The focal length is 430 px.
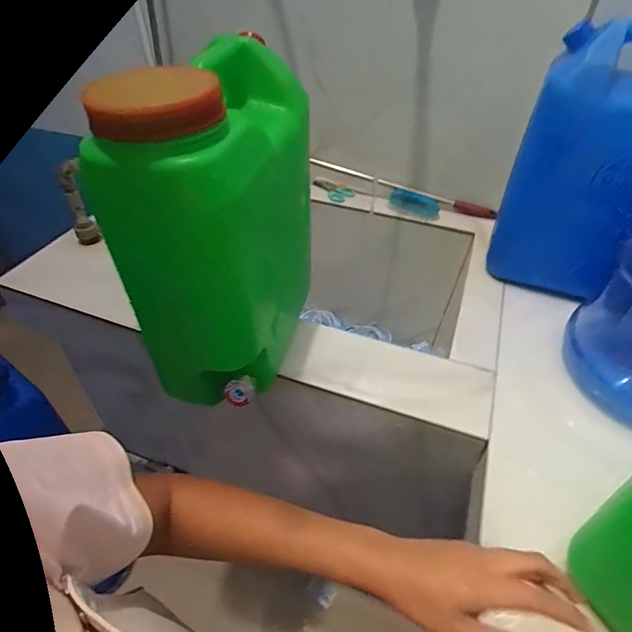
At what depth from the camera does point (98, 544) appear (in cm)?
27.8

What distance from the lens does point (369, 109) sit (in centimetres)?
105.1

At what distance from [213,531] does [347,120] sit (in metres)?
0.950

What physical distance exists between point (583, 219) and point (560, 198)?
1.93 inches

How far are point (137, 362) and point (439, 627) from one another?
653 millimetres

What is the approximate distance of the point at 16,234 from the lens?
2.917 ft

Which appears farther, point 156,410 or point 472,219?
point 472,219

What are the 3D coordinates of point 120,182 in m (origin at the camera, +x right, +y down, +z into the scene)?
(-0.176, -0.120, 0.391)

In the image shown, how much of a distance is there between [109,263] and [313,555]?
0.637 meters

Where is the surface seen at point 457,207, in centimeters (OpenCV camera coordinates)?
(33.0, -25.2, 100.6)

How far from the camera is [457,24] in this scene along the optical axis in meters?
0.891

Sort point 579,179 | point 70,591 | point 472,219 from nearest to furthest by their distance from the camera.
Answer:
point 70,591 < point 579,179 < point 472,219

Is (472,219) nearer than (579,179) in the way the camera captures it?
No

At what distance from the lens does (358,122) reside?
41.45 inches

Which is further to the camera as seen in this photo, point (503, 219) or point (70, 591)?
point (503, 219)

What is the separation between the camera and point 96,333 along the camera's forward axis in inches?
30.68

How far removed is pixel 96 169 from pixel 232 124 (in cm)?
13.1

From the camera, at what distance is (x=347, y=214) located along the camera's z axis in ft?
3.422

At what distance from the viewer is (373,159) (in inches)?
45.06

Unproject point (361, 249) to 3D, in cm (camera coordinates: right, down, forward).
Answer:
(11.8, -17.1, 112.3)

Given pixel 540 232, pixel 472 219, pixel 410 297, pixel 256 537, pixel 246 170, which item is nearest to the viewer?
pixel 256 537

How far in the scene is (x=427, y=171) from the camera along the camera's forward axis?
122.5cm

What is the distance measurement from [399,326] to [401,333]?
0.071 feet
